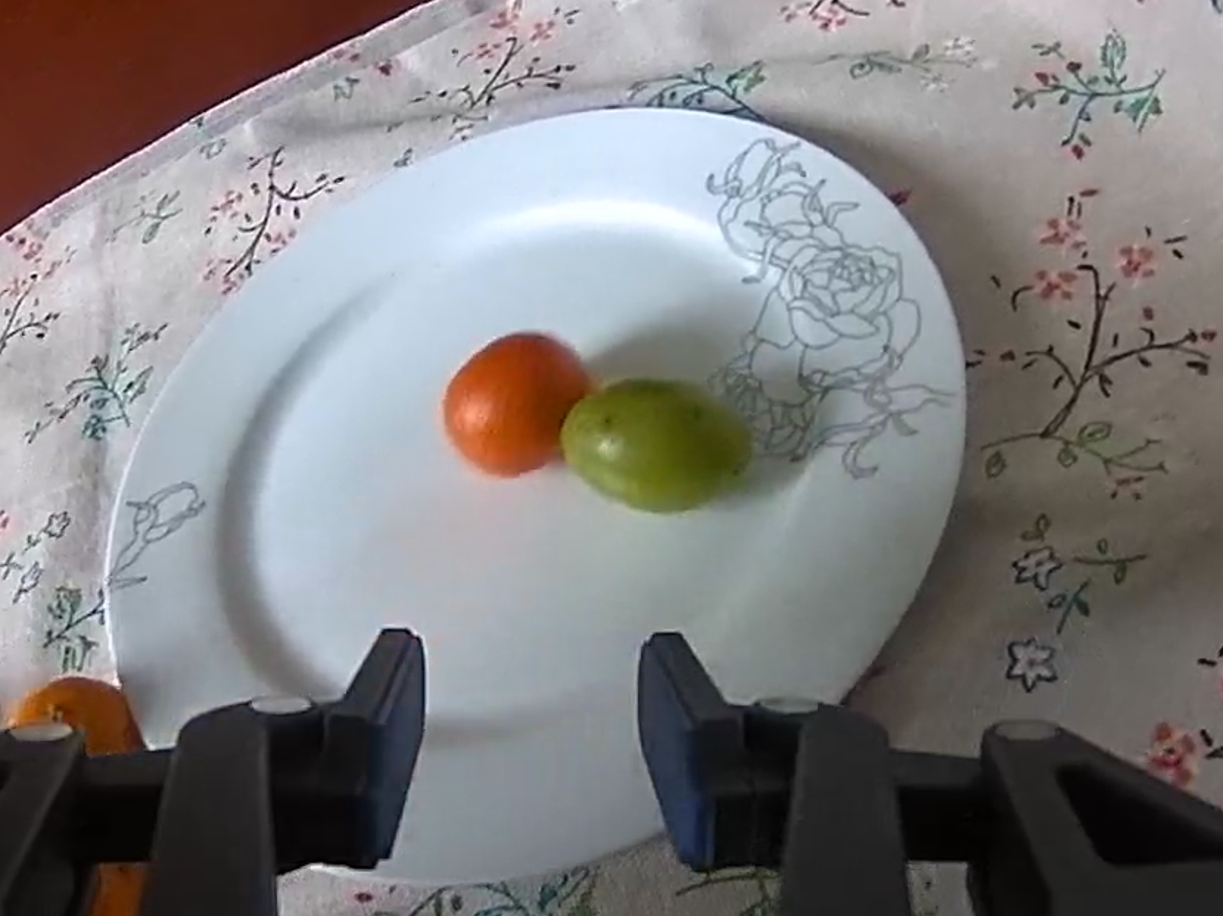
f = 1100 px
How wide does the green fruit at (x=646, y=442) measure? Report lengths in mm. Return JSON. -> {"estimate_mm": 25}
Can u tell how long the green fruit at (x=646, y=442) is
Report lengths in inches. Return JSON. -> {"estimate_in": 1.5}
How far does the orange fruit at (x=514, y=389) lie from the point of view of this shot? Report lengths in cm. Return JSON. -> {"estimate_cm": 22.7}
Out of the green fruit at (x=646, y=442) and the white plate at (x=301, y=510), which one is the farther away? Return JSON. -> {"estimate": "white plate"}
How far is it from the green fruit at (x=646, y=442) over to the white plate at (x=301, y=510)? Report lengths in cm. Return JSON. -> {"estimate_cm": 9.6}
